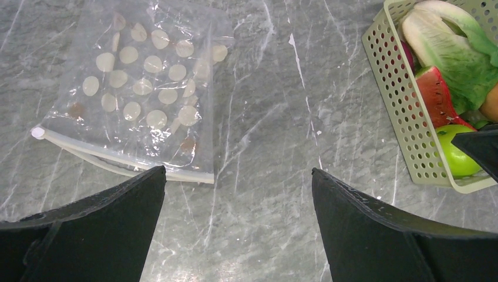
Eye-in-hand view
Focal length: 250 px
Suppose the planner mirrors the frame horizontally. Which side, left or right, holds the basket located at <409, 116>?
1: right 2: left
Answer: 2: left
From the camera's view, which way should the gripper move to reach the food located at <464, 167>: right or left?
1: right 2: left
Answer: 1: right
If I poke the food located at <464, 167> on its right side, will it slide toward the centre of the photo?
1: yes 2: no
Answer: 1: yes
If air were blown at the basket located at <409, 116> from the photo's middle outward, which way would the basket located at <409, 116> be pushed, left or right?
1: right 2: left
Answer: 1: right
